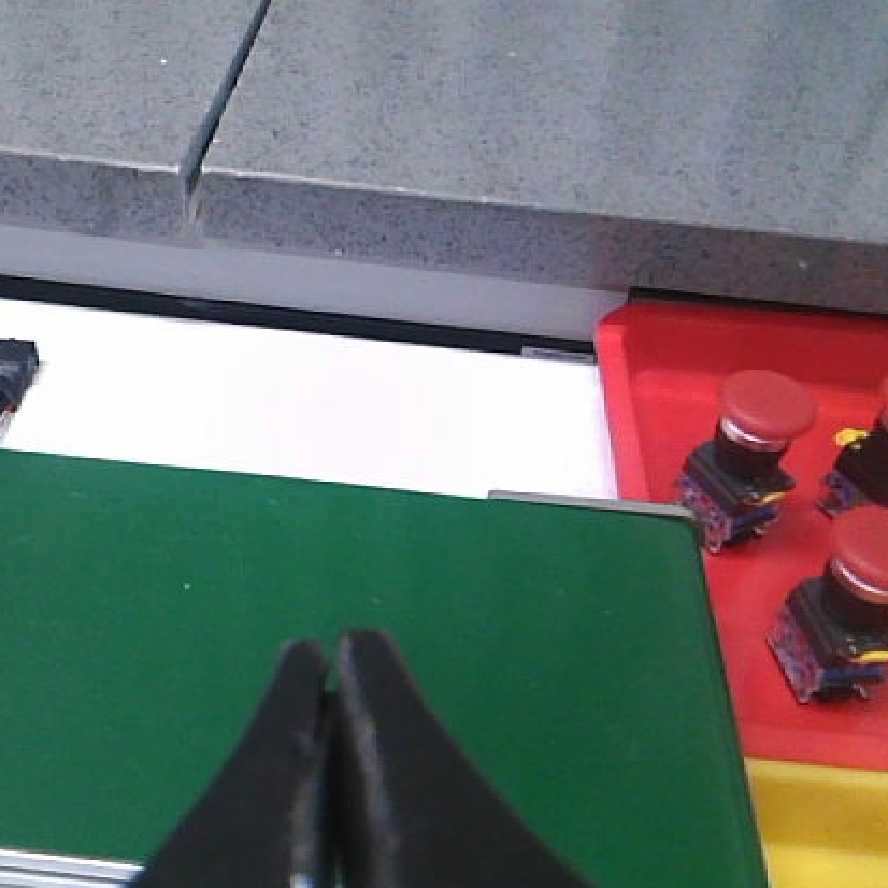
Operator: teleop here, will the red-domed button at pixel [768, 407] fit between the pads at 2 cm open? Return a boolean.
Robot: False
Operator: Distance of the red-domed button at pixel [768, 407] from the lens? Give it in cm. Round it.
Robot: About 42 cm
